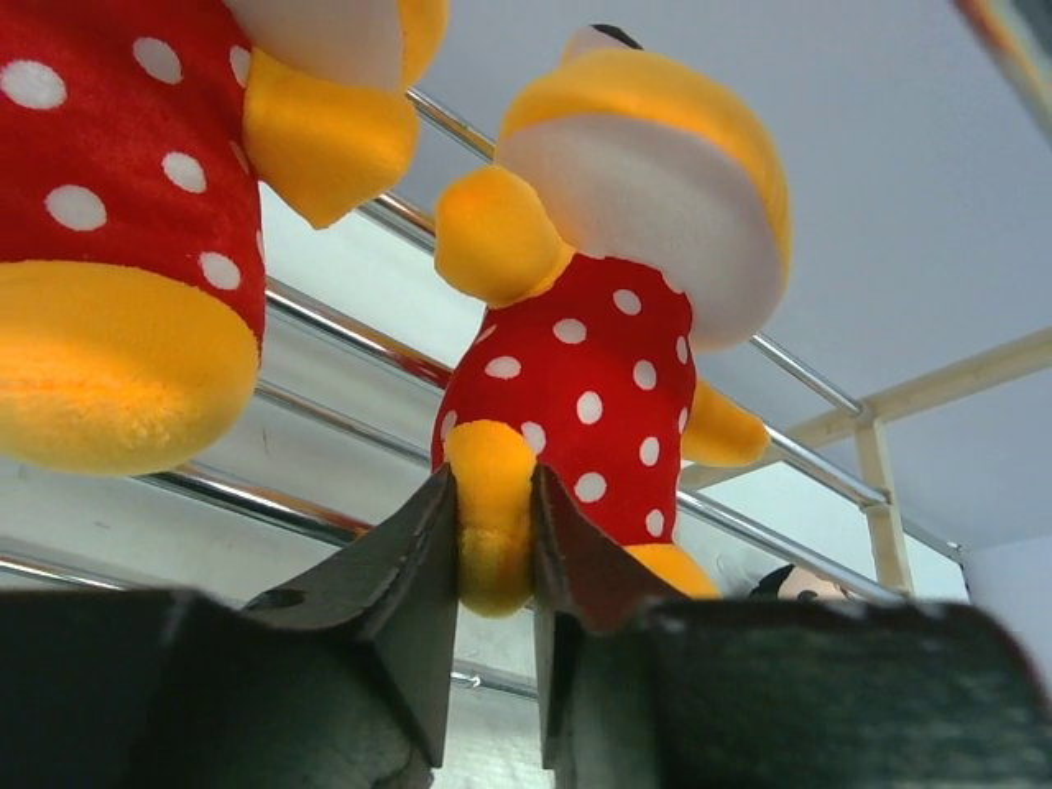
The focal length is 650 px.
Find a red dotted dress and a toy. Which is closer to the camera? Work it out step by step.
Red dotted dress: at (582, 365), depth ≈ 15.3 cm
Toy: at (148, 114), depth ≈ 11.2 cm
Comparison: 11.2 < 15.3
Closer to the camera: toy
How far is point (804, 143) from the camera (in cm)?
41.3
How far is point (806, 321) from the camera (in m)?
0.557
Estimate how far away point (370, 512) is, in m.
0.378
